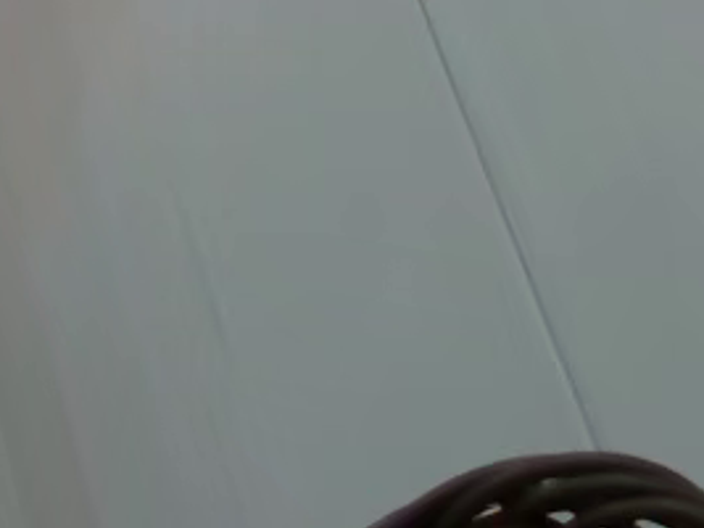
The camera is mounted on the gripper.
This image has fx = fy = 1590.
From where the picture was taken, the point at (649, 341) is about 711 millimetres away.
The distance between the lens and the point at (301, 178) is 971 millimetres.
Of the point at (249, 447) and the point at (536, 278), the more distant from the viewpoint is the point at (249, 447).
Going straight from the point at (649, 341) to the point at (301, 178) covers 320 millimetres.
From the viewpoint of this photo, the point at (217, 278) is 1070 millimetres away.
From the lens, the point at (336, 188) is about 937 millimetres away.
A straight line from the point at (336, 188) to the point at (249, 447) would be 195 millimetres long.
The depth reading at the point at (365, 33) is 910 millimetres.
